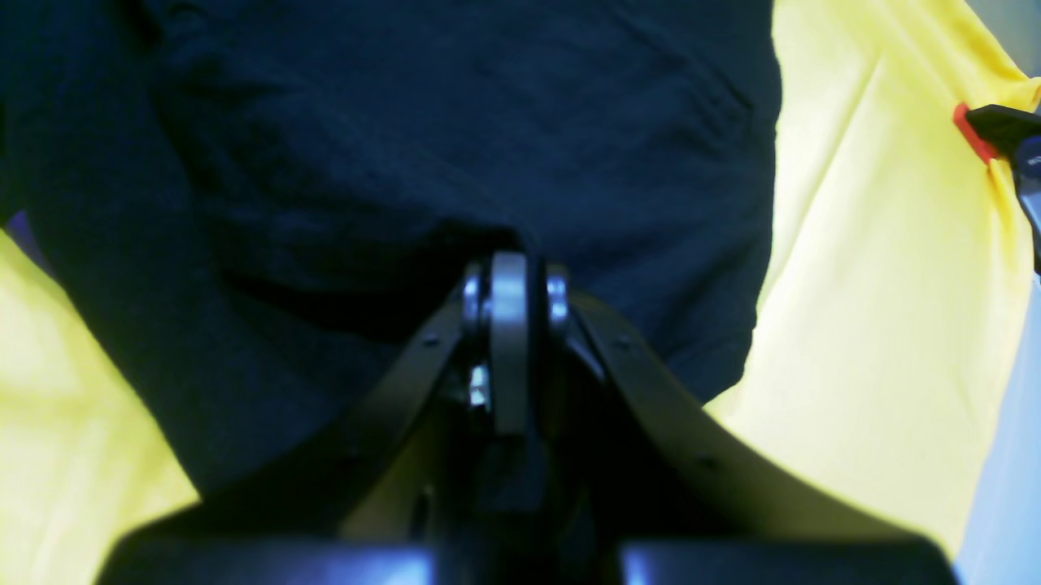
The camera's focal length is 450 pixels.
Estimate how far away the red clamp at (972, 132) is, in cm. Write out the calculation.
Real size ~ 5.3 cm
Edge pixels: (956, 106), (990, 160)
Size in the image = sqrt((990 - 956)**2 + (160 - 106)**2) = 64 px
Distance = focal length * real size / size in the image = 450 * 5.3 / 64 = 37.3 cm
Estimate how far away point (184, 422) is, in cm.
12.9
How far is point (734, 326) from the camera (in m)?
0.204
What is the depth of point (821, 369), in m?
0.252
